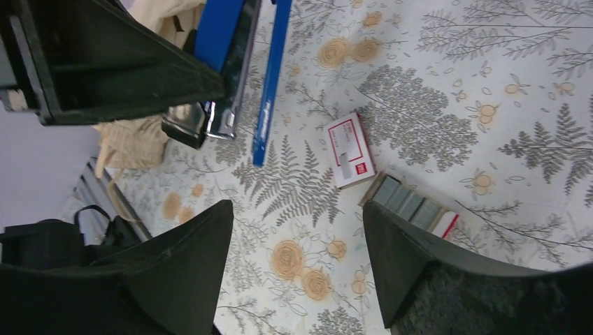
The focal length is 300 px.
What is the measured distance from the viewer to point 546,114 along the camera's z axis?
22.5cm

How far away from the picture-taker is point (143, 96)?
16.2cm

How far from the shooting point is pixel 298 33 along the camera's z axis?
0.389 meters

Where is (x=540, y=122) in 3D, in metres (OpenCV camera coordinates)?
(0.182, -0.037, 0.226)

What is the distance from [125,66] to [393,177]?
0.215 meters

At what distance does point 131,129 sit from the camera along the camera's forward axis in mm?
461

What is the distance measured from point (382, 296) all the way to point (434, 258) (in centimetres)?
4.4

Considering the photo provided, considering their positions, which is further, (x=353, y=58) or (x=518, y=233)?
(x=353, y=58)

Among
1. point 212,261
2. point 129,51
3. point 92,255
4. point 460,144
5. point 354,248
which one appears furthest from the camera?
point 92,255

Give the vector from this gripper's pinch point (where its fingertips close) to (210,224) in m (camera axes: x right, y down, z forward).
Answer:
(-0.032, 0.001, -0.039)

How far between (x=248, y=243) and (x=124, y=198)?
11.51 inches

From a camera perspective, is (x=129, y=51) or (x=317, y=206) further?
(x=317, y=206)

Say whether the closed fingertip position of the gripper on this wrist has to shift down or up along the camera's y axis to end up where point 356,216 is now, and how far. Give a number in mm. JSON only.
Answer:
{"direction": "down", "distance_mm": 24}

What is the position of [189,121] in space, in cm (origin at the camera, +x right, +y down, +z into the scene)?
(-6.4, -2.9, 17.6)

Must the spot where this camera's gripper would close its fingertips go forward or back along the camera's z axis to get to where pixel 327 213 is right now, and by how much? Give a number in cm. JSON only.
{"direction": "forward", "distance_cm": 15.1}

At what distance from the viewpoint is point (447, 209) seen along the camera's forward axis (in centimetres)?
24.4

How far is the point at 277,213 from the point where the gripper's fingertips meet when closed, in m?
0.186

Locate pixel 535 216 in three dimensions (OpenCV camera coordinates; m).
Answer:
(0.168, 0.033, 0.213)

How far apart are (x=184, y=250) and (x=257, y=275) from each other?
25.4 cm

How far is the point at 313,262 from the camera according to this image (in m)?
0.294

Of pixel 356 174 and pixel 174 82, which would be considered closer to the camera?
pixel 174 82

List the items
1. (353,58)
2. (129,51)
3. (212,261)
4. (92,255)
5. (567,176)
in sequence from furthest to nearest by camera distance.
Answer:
1. (92,255)
2. (353,58)
3. (567,176)
4. (129,51)
5. (212,261)

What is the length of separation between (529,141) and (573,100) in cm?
4.1

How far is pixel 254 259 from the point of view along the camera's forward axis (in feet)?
1.089

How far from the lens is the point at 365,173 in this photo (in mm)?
278

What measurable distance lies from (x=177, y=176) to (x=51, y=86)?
1.030 feet

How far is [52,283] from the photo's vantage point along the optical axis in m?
0.044
